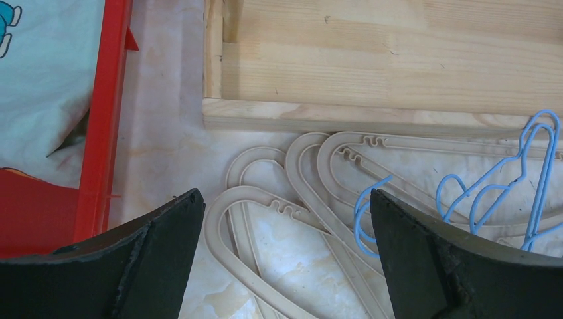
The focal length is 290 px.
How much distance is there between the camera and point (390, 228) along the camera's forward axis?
119 mm

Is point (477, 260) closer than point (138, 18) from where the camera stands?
Yes

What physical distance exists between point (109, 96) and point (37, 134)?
58 mm

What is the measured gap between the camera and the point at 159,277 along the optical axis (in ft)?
0.32

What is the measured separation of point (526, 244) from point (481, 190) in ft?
0.25

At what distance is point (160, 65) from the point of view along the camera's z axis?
29.3 cm

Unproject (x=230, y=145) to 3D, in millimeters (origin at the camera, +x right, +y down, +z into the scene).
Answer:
(-57, -14, 297)

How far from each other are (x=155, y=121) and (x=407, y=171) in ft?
0.93

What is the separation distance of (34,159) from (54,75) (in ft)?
0.27

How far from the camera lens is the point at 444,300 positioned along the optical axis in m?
0.08

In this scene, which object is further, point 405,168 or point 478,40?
point 478,40

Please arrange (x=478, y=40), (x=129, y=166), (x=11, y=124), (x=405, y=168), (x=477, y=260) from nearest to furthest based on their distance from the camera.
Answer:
(x=477, y=260)
(x=11, y=124)
(x=129, y=166)
(x=405, y=168)
(x=478, y=40)

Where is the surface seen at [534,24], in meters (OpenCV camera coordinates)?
(0.357, -0.194, 0.409)

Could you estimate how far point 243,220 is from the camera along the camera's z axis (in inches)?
11.33

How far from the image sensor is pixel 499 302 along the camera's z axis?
0.06 meters

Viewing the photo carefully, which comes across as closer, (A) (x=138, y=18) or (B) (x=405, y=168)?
(A) (x=138, y=18)

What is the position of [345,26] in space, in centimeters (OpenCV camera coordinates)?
(7.1, -15.9, 34.2)

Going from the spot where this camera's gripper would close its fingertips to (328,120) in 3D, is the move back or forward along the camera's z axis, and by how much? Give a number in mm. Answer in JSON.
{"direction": "forward", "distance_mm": 125}

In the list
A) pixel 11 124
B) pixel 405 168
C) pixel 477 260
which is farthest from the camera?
pixel 405 168

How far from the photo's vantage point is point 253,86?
30.8cm

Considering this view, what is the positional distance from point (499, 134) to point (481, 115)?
58 mm

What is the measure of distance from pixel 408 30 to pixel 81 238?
401 millimetres

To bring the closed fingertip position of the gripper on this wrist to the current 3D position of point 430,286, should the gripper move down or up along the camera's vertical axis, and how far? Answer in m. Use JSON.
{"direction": "down", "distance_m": 0.019}

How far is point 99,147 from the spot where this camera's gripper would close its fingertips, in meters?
0.14

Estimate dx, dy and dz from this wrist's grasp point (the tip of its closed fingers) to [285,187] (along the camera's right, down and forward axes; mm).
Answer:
(-1, 10, 154)

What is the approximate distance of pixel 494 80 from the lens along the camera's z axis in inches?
14.93

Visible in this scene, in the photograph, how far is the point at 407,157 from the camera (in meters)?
0.34
